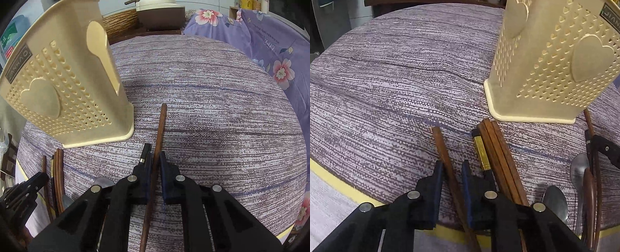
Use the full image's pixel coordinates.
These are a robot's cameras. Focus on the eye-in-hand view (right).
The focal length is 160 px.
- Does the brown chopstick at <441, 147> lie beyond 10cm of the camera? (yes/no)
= Yes
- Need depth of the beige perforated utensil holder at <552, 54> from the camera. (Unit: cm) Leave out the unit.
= 9.4
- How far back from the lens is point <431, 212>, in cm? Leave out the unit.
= 6.6
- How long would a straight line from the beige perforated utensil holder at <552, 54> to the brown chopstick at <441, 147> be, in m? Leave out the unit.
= 0.116
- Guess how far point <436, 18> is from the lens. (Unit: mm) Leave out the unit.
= 290
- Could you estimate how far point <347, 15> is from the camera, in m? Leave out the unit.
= 0.507
